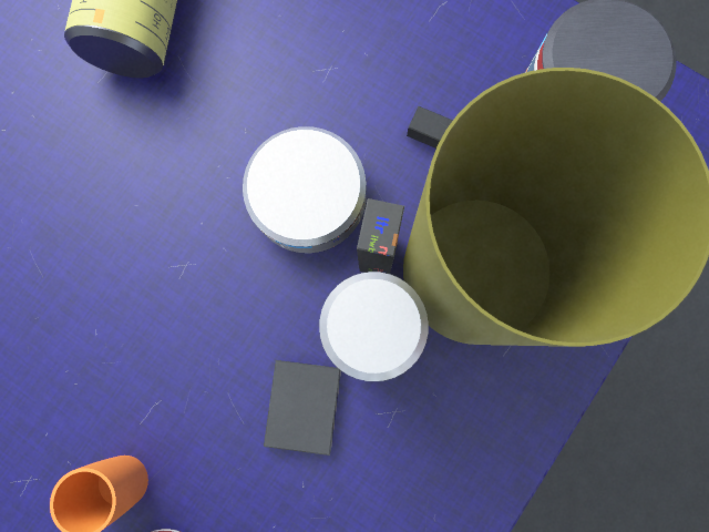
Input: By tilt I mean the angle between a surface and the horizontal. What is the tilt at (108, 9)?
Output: 12°
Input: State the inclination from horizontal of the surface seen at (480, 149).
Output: 89°
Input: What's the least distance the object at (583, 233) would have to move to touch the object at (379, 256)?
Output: 7 millimetres
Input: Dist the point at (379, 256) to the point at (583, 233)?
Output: 123 millimetres
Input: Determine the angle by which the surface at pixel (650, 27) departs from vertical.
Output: 90°
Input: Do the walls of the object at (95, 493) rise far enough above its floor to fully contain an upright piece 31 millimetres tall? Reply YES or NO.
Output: YES
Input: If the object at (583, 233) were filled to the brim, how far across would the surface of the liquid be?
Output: 107 millimetres
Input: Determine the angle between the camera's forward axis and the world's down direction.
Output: 9°
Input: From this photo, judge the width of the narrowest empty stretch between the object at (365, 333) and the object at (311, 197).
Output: 41 millimetres
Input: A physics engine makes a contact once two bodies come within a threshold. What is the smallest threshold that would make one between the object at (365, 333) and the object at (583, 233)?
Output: 7 millimetres
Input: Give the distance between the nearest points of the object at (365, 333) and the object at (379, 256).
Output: 15 millimetres
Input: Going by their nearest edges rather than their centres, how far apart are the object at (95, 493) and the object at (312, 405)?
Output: 84 millimetres
